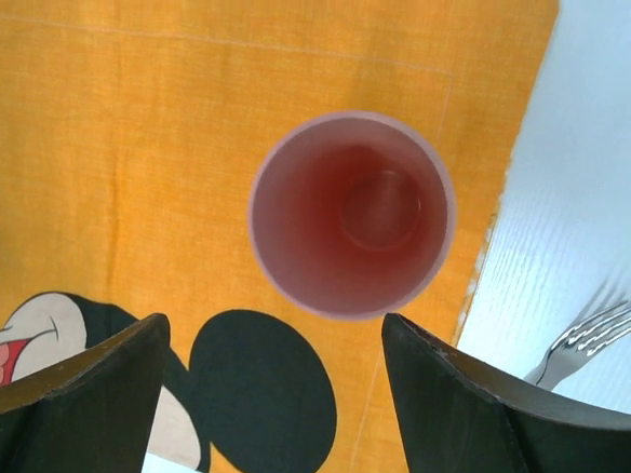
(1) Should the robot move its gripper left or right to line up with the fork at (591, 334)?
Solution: right
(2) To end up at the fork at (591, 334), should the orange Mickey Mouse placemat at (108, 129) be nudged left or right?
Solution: right
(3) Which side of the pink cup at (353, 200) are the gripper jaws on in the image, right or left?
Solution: left
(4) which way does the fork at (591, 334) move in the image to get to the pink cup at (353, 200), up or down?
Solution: up
